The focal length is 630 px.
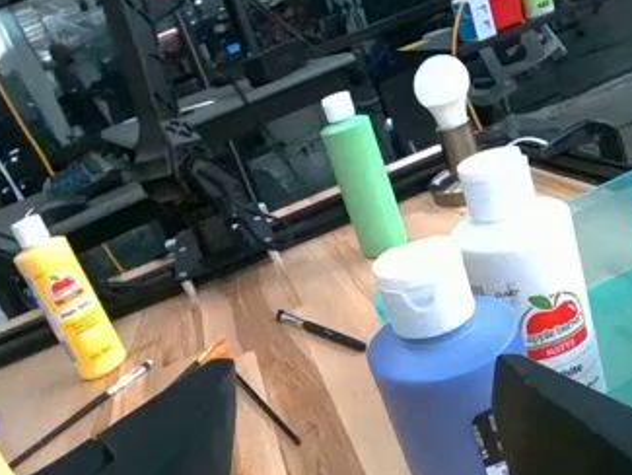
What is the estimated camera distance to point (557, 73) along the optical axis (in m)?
3.730

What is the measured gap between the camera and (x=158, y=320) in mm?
692

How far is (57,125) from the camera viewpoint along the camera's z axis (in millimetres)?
3451

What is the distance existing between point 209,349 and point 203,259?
0.664ft

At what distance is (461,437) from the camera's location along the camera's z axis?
187 mm

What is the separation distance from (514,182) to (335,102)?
15.58 inches

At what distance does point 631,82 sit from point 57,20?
329.2cm

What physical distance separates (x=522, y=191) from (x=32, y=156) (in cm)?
355.6

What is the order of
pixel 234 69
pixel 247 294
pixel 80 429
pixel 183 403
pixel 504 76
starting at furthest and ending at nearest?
pixel 504 76, pixel 234 69, pixel 247 294, pixel 80 429, pixel 183 403

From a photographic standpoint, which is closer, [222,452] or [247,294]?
[222,452]

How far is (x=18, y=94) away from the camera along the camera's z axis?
3.374 metres

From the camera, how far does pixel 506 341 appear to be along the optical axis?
187mm

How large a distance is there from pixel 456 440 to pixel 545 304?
0.084 m

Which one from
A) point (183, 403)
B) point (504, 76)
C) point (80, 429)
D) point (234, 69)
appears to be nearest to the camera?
point (183, 403)

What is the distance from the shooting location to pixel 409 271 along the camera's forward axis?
0.624 ft

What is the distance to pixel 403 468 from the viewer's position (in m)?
0.348

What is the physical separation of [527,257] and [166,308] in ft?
1.781

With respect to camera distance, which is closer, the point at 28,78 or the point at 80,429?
the point at 80,429

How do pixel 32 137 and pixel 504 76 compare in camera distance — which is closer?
pixel 504 76

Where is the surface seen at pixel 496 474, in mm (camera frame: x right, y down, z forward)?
(56, 73, 191)

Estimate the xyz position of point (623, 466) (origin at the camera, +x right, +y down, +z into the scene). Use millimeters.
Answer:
(34, 25, 68)

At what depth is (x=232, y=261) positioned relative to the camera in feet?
2.462

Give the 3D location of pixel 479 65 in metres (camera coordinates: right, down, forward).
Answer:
(0.728, -0.763, 2.851)
